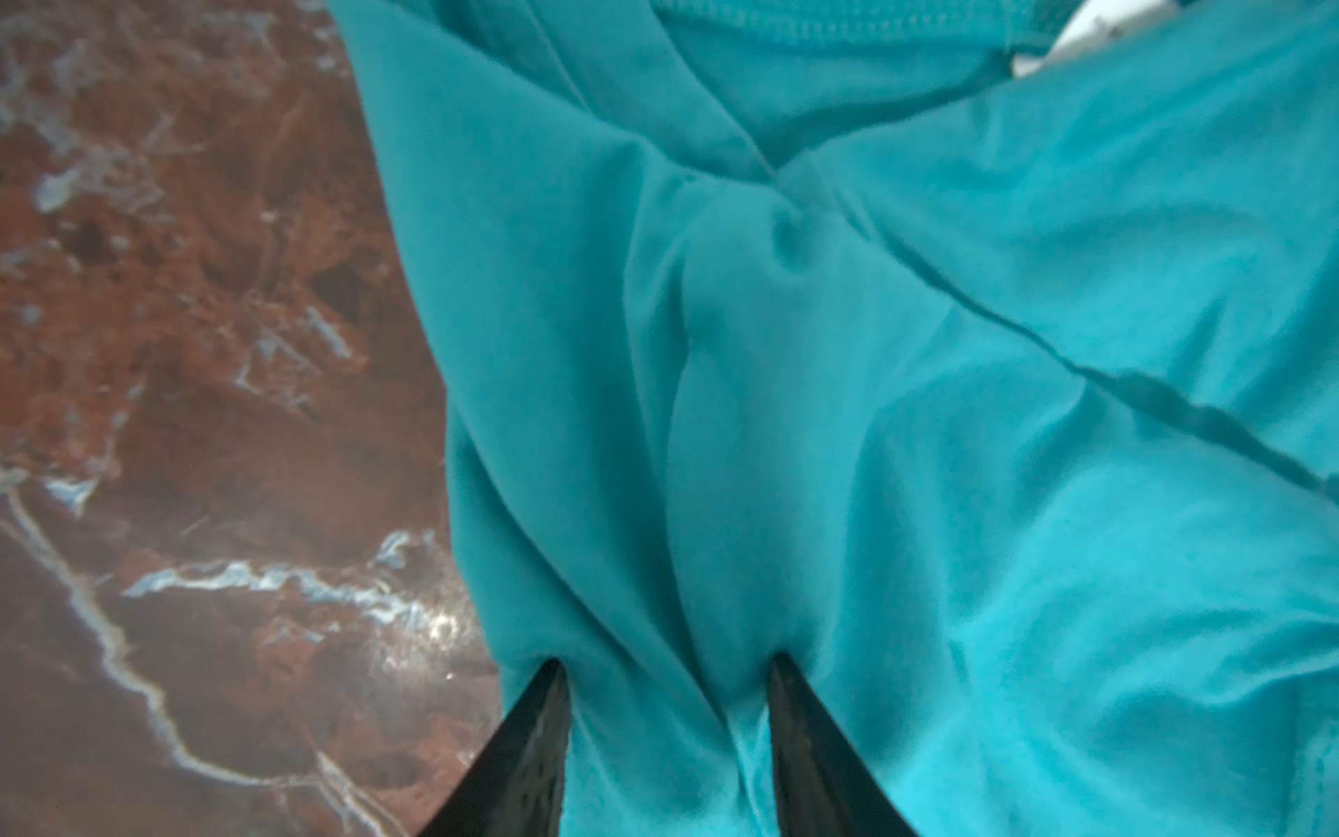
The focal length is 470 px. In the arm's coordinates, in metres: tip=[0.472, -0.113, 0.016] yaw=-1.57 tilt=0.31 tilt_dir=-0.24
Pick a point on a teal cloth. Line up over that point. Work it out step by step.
Teal cloth: at (899, 428)
Where the gripper would land: (660, 669)
Gap right in the picture ≈ 0.047 m
Gap up in the picture ≈ 0.048 m
Picture right, in the arm's axes = (cos(yaw), sin(yaw)) = (cos(-1.57), sin(-1.57)) = (0.001, -1.000)
Picture up, in the arm's axes = (-sin(yaw), cos(yaw)) = (1.000, 0.001)
Move = gap right * picture right + gap up * picture up = 0.047 * (0.001, -1.000) + 0.048 * (1.000, 0.001) = (0.048, -0.047) m
Target = tip + move = (0.472, -0.113) + (0.048, -0.047) = (0.520, -0.160) m
Distance to move = sqrt(0.048^2 + (-0.047)^2) = 0.067 m
Lined up already (within 0.02 m)? 0.067 >= 0.02, so no
